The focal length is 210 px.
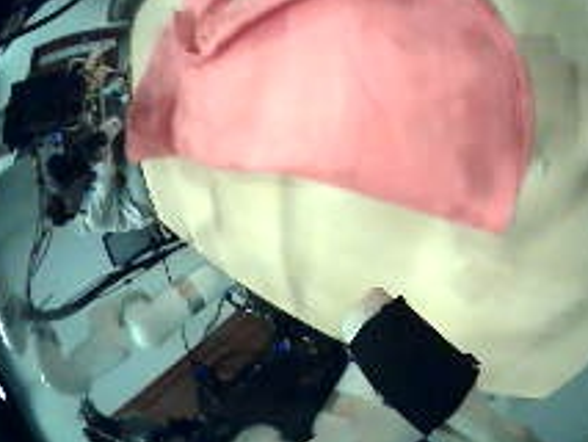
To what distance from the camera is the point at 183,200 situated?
497 mm

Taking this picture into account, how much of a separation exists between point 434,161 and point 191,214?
508 millimetres

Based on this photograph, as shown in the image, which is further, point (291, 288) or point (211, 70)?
point (291, 288)

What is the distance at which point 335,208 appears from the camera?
22.5cm

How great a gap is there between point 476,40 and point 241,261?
0.472 meters

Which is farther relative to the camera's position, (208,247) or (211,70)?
(208,247)

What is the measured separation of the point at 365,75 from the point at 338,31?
0.169 feet

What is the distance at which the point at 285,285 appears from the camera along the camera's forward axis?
1.195 feet

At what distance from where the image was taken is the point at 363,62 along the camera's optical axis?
5.46 inches

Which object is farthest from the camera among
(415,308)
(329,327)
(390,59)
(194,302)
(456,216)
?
(194,302)

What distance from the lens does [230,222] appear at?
15.19 inches

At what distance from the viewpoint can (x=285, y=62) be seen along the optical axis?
6.91 inches

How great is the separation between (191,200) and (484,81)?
0.527m

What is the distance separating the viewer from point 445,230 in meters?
0.157

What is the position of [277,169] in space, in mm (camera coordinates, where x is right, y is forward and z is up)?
(-19, 223, 55)

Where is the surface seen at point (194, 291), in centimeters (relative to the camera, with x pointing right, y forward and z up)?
(-25.4, 50.1, -17.8)

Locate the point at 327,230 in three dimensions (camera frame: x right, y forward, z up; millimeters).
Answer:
(39, 247, -12)

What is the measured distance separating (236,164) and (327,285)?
20.5cm

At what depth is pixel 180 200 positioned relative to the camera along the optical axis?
0.511 meters

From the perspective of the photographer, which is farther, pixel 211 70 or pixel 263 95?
pixel 211 70

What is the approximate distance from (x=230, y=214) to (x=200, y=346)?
1696mm

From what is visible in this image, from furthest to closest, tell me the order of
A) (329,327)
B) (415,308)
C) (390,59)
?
(329,327), (415,308), (390,59)

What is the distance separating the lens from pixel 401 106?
0.137m
